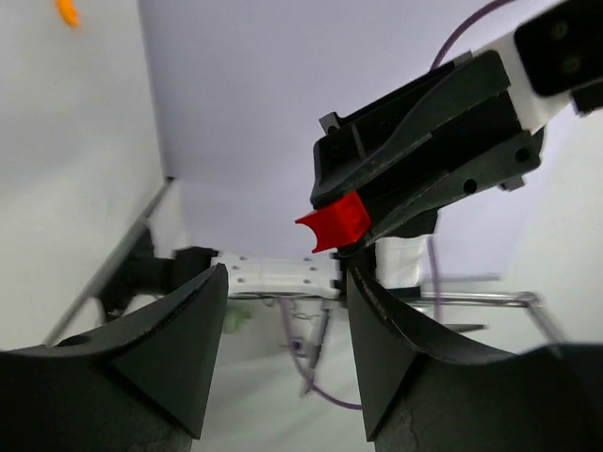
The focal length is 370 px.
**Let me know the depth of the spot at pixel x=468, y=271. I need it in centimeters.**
Roughly 92.0 cm.

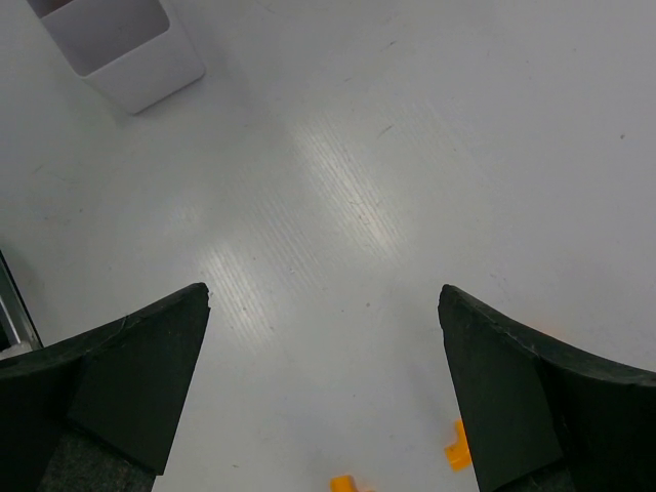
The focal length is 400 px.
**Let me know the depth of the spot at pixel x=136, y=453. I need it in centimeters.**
Roughly 9.8 cm.

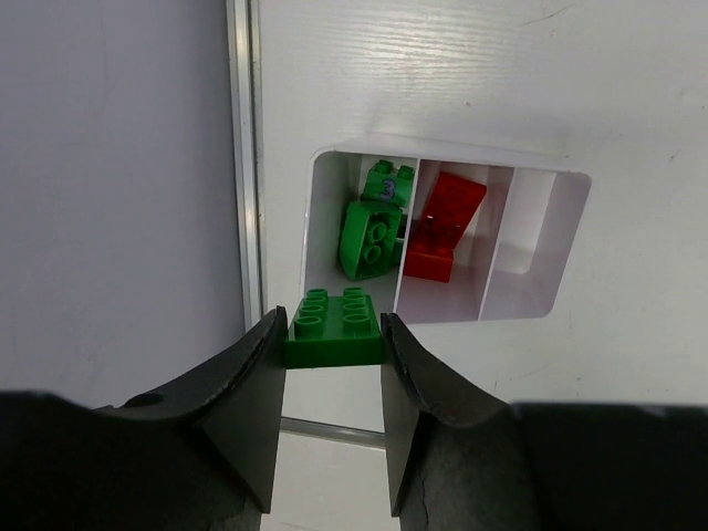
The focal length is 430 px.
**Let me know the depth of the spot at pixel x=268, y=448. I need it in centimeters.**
Roughly 11.2 cm.

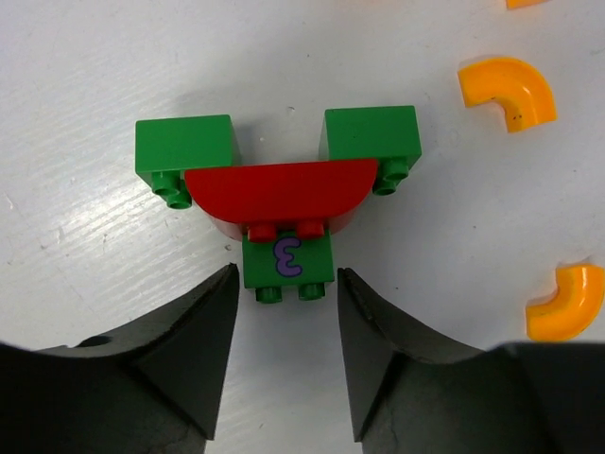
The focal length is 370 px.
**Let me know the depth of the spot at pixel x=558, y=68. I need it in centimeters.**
Roughly 15.6 cm.

